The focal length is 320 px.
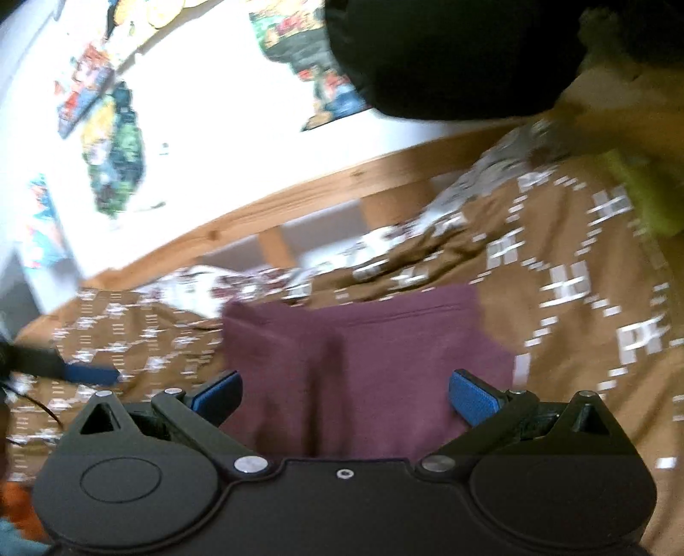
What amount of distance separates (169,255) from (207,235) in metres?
0.111

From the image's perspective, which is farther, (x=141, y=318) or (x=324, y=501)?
(x=141, y=318)

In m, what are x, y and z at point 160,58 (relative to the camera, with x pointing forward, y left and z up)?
(0.459, 0.404, 0.514)

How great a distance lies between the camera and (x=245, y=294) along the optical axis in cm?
51.0

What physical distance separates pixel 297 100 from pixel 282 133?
67 millimetres

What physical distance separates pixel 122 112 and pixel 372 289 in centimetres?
72.3

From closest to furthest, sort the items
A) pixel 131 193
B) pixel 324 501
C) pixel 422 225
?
pixel 324 501 < pixel 422 225 < pixel 131 193

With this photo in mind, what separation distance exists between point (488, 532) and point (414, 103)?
0.284m

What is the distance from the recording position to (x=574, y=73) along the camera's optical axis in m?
0.159

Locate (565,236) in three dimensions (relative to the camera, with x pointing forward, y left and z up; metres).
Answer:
(0.185, -0.155, 0.042)

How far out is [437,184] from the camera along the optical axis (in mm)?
446

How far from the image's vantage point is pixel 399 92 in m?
0.225

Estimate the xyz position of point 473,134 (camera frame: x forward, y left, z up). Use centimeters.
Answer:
(40.4, -18.9, 23.8)

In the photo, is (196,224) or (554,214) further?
(196,224)

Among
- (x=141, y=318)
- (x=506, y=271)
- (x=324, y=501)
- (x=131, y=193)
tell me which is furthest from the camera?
(x=131, y=193)

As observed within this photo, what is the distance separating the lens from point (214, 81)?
0.478 m

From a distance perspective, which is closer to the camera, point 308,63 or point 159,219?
point 308,63

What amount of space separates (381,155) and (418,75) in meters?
0.246

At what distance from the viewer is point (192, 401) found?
0.084 m

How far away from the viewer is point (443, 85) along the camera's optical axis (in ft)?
0.672

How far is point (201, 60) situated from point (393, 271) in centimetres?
57.7

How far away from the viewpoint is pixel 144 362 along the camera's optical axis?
42.0cm

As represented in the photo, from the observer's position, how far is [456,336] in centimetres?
20.1
